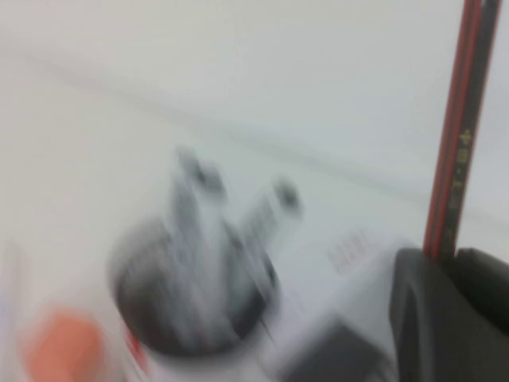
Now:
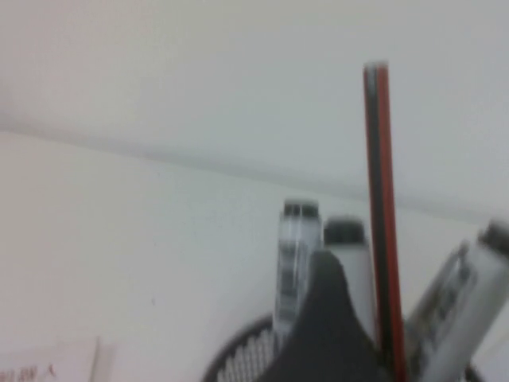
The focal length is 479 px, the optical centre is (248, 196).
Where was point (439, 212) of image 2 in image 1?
[299, 161]
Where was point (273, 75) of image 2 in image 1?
[179, 29]
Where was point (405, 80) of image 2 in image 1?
[285, 54]
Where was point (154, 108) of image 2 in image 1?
[63, 38]
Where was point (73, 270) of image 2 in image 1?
out of view
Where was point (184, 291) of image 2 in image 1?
[90, 210]
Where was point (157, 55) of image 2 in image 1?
out of view
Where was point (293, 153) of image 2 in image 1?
[190, 99]
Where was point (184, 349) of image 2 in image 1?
[91, 255]
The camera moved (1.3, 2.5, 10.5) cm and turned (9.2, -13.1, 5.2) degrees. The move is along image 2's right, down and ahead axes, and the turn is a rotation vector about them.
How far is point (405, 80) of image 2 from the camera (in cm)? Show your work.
In image 1: (285, 54)
Lens distortion: small
Without the rotation = (285, 54) rotated by (-9.2, 13.1, -5.2) degrees = (386, 123)
Disparity in y = 123 - 80 = 43 px
Pixels from centre = 123 - 196 = -73 px
Depth = (focal length * move down - pixels from centre * move ahead) / disparity = (479 * 2.5 - (-73) * 10.5) / 43 = (1197.5 - (-766.5)) / 43 = 1964 / 43 = 45.7 cm
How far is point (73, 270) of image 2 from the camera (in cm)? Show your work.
In image 1: out of view, so can't triangulate
Depth by eye: about 46.1 cm
